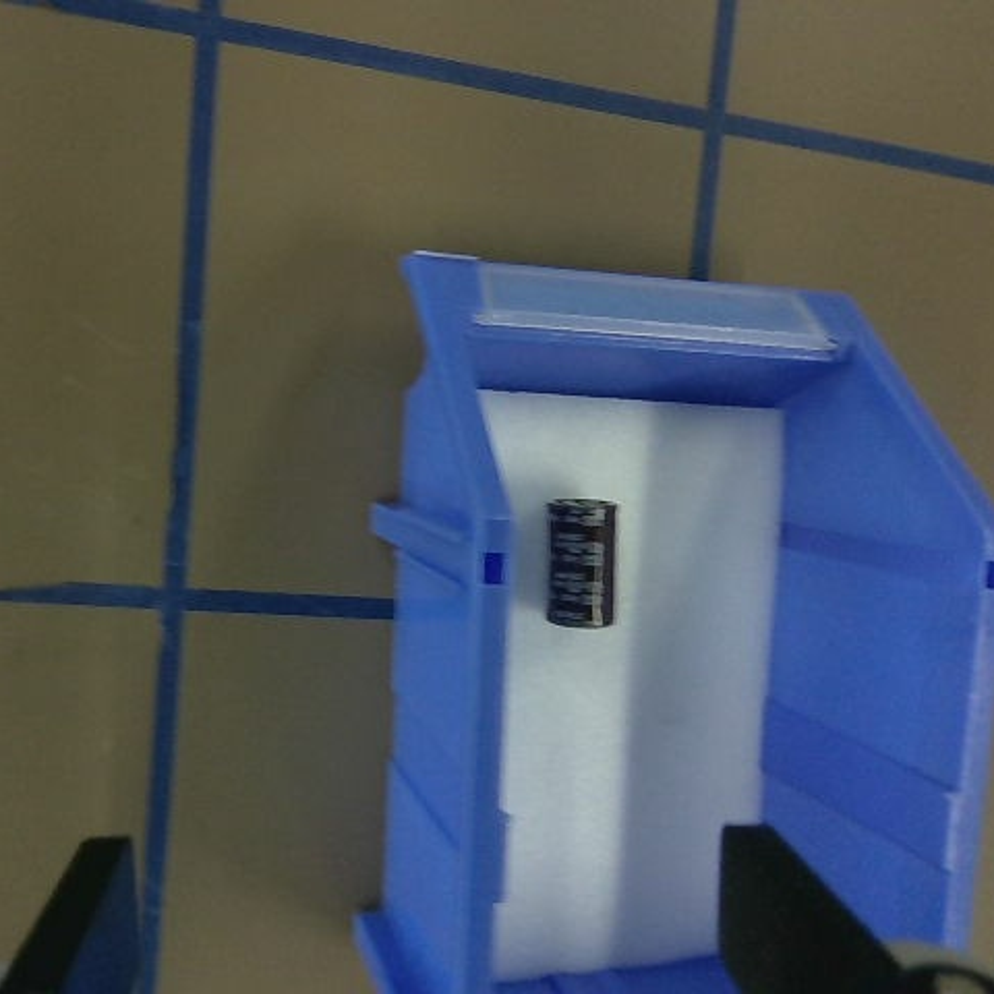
how much distance between gripper fingers and the capacitor
Report lengths in mm. Leave out the unit. 279
What direction, left or right, puts the gripper in line with the blue bin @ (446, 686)? right
What's the camera's distance to the blue bin (mm)? Leave out the unit. 349
